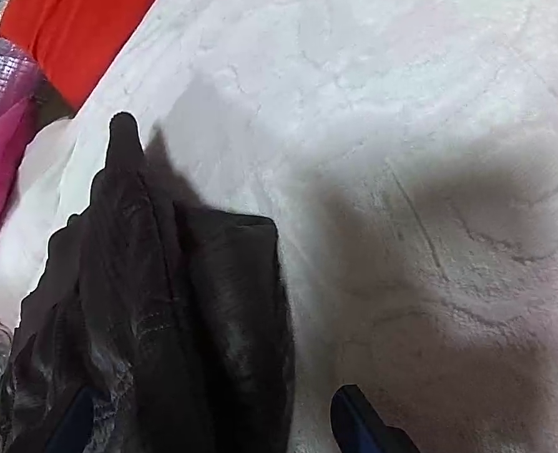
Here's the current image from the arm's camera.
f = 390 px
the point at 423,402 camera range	103 millimeters
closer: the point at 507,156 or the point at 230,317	the point at 507,156
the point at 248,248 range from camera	158 millimeters
